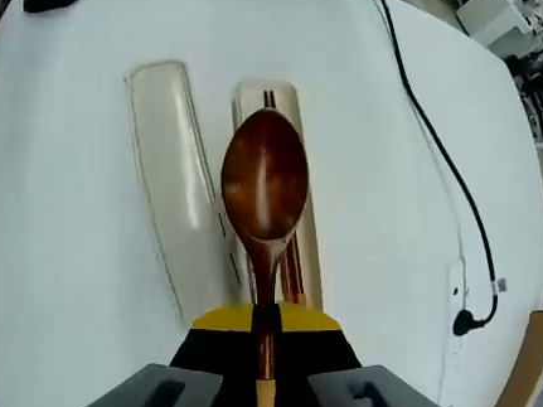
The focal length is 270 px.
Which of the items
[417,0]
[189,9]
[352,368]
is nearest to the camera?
[352,368]

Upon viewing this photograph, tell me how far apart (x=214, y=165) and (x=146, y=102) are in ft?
0.272

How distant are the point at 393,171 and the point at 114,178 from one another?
0.267 metres

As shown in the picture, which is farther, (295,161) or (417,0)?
(417,0)

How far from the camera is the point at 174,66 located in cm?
20.9

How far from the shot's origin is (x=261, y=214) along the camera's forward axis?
121 millimetres

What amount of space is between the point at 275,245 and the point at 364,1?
40.5cm

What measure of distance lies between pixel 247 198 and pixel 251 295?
11.1 centimetres

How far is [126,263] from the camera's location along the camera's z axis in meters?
0.179

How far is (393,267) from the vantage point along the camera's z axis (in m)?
0.247

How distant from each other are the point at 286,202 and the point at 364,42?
28.8 cm

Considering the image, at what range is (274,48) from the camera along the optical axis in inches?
9.56

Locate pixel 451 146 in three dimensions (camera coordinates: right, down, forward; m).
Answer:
(0.253, -0.074, 0.305)

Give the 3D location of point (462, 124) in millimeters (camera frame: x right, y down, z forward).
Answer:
(304, -118, 327)

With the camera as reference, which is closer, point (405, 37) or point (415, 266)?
point (415, 266)

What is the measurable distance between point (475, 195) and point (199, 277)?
381 mm

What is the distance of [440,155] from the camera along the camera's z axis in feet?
0.965

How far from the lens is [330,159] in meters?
0.241

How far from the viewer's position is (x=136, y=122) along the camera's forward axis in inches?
7.64

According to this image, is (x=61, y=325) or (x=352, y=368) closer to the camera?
(x=352, y=368)

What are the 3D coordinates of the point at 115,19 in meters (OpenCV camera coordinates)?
(-0.165, -0.194, 0.196)

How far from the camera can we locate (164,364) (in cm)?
17.3

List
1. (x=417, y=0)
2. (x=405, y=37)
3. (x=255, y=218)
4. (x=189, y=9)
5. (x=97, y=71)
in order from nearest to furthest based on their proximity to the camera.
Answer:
(x=255, y=218)
(x=97, y=71)
(x=189, y=9)
(x=405, y=37)
(x=417, y=0)
